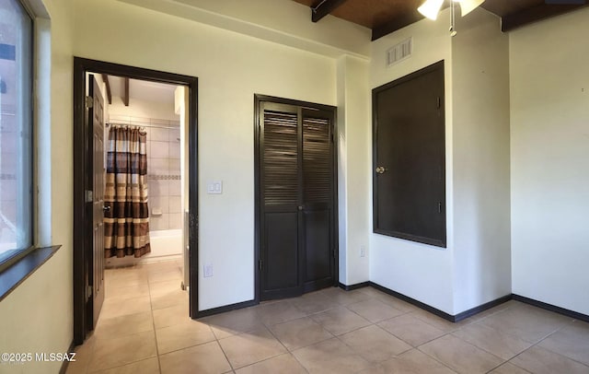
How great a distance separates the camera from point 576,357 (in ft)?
6.02

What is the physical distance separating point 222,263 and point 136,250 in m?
2.20

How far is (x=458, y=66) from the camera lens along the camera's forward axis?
7.76ft

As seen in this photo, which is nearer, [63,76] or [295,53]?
[63,76]

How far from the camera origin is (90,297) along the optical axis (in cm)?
217

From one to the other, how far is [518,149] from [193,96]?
3046mm

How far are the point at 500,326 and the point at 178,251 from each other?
4.06 metres

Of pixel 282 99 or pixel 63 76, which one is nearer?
pixel 63 76

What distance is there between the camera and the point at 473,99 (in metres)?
2.46

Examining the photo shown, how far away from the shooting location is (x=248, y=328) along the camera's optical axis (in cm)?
223

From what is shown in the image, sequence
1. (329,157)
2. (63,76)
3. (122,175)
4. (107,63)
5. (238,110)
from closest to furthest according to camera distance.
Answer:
(63,76) → (107,63) → (238,110) → (329,157) → (122,175)

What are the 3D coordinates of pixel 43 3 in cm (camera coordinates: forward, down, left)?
(141, -92, 126)

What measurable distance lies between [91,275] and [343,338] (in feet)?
6.55

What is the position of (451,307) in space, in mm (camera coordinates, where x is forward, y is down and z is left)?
(2334, 995, -1300)

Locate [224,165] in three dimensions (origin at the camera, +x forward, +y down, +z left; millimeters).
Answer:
(2508, -192, 627)

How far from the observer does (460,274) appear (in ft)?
7.79

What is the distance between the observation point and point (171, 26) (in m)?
2.30

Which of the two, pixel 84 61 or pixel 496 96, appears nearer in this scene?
pixel 84 61

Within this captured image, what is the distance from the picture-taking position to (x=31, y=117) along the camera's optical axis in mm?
1460

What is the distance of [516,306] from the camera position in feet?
8.61

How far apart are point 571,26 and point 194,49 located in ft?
10.5

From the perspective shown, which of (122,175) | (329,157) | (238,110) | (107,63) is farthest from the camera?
(122,175)

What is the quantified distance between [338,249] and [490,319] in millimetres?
1448
